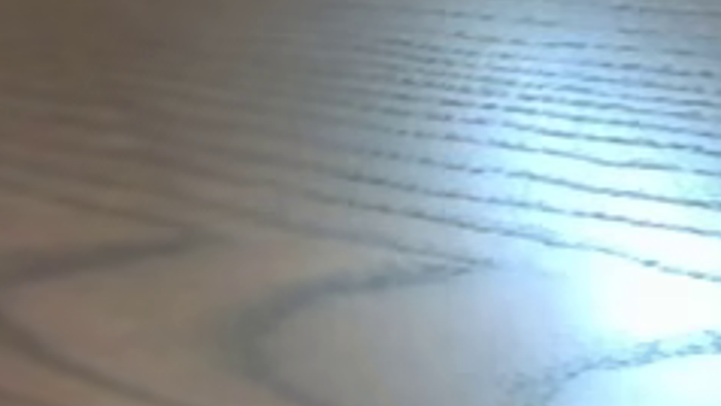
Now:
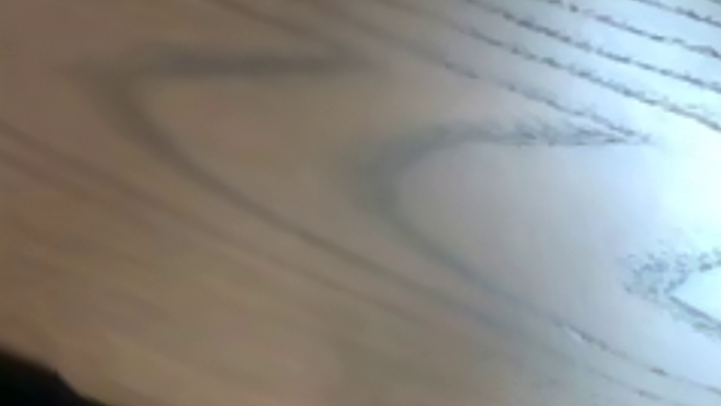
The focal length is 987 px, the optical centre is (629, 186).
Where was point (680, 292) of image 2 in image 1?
[554, 402]
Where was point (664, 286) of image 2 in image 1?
[539, 399]
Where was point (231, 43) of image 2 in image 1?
[82, 240]
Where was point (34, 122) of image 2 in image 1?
out of view
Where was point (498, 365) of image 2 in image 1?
out of view
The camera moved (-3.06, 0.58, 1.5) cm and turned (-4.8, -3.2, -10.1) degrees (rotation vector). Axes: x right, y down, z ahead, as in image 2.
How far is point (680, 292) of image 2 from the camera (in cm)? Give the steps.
In image 1: (554, 402)
Lens distortion: small
With the camera's turn undone = (554, 402) rotated by (4.8, 3.2, 10.1) degrees = (581, 305)
Parallax in x = 581 - 680 = -99 px
Pixels from centre = 581 - 629 = -48 px
Depth = (focal length * move right - pixels from centre * move ahead) / parallax = (987 * (-3.06) - (-48) * 1.5) / (-99) = (-3020.22 - (-72)) / (-99) = -2948.22 / (-99) = 29.8 cm
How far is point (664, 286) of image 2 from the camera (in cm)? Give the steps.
In image 1: (539, 399)
Lens distortion: small
With the camera's turn undone = (539, 399) rotated by (4.8, 3.2, 10.1) degrees = (567, 300)
Parallax in x = 567 - 664 = -97 px
Pixels from centre = 567 - 629 = -62 px
Depth = (focal length * move right - pixels from centre * move ahead) / parallax = (987 * (-3.06) - (-62) * 1.5) / (-97) = (-3020.22 - (-93)) / (-97) = -2927.22 / (-97) = 30.2 cm
